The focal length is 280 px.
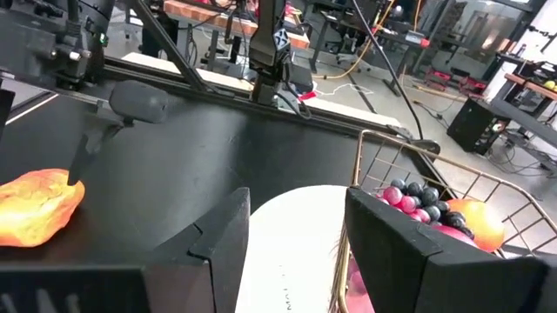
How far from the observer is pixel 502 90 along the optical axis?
3235mm

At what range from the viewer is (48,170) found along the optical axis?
286 millimetres

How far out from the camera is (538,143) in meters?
2.99

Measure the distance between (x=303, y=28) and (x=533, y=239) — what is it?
7.091 feet

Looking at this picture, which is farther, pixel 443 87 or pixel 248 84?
pixel 443 87

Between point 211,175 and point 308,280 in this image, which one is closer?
point 308,280

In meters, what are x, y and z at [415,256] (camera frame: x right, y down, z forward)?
(0.030, 0.022, 0.062)

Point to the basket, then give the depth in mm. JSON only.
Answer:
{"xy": [409, 175], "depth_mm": 572}

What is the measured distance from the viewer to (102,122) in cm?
24.8

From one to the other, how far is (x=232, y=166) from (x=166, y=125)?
150 millimetres

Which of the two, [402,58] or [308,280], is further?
[402,58]

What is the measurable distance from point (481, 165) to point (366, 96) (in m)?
1.51

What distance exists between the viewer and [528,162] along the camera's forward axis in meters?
3.06

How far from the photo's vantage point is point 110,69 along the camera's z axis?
586 millimetres

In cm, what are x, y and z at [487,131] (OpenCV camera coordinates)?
(223.3, -25.0, 297.9)

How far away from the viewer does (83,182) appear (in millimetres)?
344

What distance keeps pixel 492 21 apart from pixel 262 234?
5.08 m

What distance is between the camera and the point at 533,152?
2844 mm
